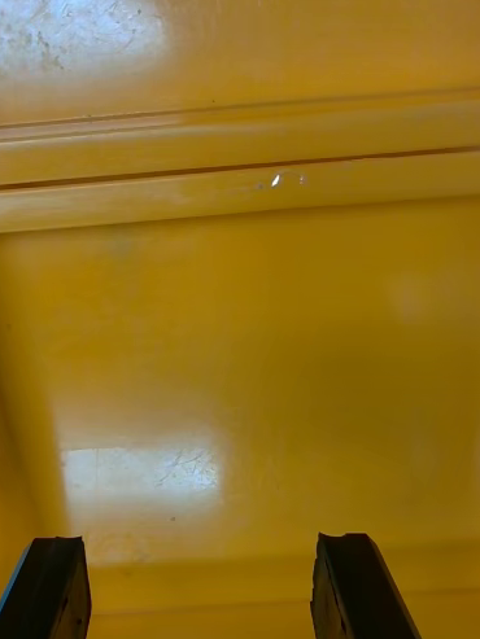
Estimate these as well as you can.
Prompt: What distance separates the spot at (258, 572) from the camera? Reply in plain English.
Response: The spot at (258, 572) has a depth from the camera of 33.0 cm.

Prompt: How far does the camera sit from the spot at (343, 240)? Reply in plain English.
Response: Looking through the camera, the spot at (343, 240) is about 25.3 cm away.

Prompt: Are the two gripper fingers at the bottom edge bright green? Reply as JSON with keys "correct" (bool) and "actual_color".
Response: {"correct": false, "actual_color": "black"}

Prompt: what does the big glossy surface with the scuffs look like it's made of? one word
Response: Plastic

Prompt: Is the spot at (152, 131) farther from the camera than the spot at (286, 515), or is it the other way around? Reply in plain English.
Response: Looking at the spot at (152, 131) and the spot at (286, 515), the one further back is the spot at (286, 515).

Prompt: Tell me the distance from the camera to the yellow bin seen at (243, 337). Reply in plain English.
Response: Measured from the camera, the yellow bin seen at (243, 337) is 26.9 cm away.

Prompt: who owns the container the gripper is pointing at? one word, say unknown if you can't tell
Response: Unknown

